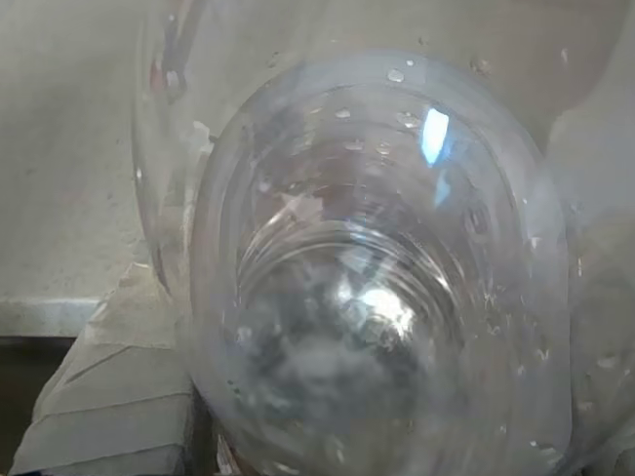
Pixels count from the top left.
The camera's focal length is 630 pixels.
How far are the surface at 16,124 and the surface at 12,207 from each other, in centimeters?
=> 8.0 cm
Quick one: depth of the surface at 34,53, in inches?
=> Depth: 19.0 in.
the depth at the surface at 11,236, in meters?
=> Close to 0.366 m.
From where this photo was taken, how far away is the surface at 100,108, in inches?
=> I'd say 17.1 in.
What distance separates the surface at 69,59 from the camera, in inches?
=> 18.7 in from the camera.
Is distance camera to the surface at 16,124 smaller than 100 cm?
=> Yes
